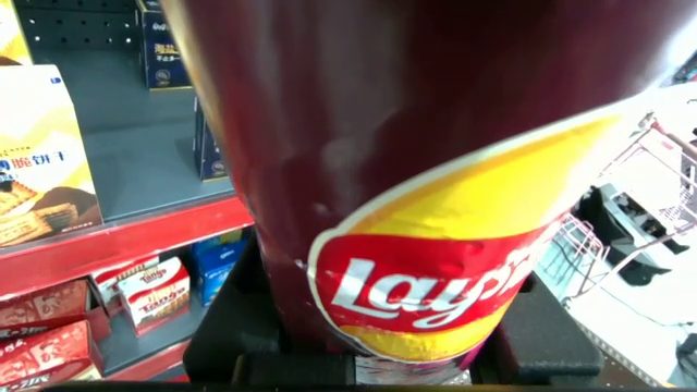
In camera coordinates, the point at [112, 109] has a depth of 0.42 m.
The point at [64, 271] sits 0.31 m from the camera.
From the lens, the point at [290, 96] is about 0.04 m away.
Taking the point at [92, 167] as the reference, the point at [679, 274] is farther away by 1.56 m.
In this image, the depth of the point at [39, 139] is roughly 0.23 m.
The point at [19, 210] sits 0.26 m from the camera.
